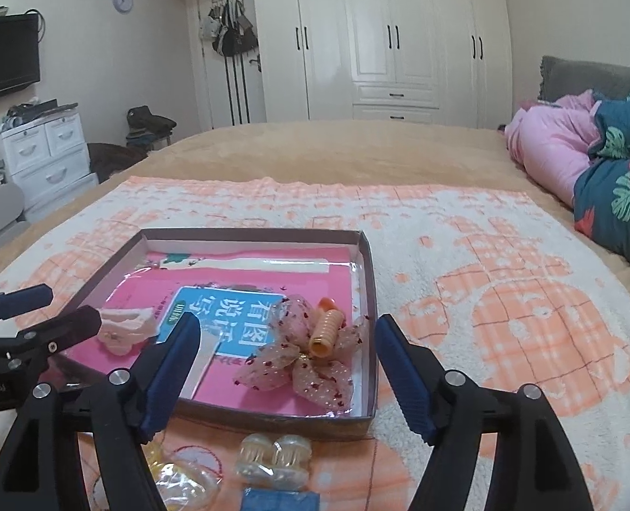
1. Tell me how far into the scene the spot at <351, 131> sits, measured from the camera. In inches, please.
46.4 in.
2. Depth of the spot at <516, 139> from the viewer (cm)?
71.6 cm.
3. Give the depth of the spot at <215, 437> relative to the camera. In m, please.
0.172 m.
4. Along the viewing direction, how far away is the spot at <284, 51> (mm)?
2135 mm.
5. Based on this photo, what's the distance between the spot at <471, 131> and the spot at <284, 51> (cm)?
178.3 cm.
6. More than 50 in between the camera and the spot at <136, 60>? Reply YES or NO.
YES.
